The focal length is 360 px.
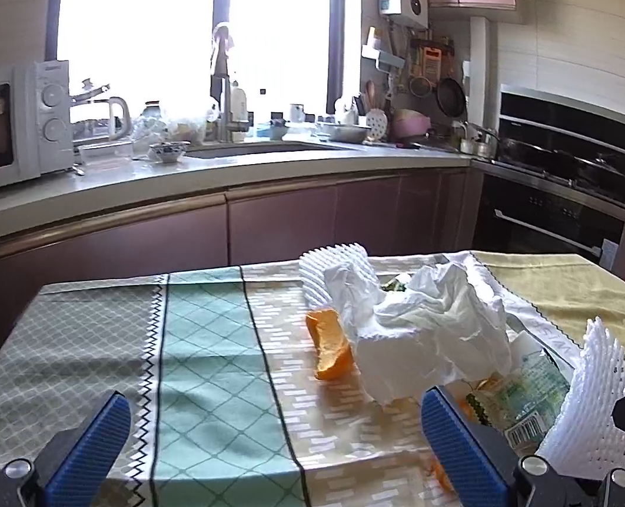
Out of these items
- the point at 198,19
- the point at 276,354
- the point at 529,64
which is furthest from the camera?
the point at 529,64

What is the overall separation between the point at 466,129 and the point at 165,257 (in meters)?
1.981

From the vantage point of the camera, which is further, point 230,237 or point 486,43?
point 486,43

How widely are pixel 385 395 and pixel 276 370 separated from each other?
0.290ft

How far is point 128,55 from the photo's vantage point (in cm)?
103.9

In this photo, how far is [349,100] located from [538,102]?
1.145 meters

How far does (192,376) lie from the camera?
253 mm

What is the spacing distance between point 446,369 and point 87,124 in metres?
1.065

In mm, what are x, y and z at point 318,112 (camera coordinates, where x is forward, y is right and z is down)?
(1854, 42, -764)

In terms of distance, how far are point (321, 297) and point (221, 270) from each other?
5.22 inches

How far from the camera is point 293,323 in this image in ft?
1.100

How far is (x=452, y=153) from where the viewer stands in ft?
5.630

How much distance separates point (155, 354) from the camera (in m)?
0.265

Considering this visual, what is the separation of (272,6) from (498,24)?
1.462 meters

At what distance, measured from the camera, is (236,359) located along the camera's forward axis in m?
0.275

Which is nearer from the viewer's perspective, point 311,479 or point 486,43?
point 311,479

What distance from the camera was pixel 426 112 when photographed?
6.799 ft

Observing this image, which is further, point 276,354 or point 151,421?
point 276,354

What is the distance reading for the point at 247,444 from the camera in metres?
0.199

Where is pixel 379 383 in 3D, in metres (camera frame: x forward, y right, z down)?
(0.235, 0.047, 0.088)

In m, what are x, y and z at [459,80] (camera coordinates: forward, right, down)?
(2.057, 0.982, -1.147)

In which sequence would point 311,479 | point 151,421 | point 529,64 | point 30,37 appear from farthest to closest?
point 529,64 > point 30,37 > point 151,421 > point 311,479

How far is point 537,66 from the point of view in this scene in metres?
1.689
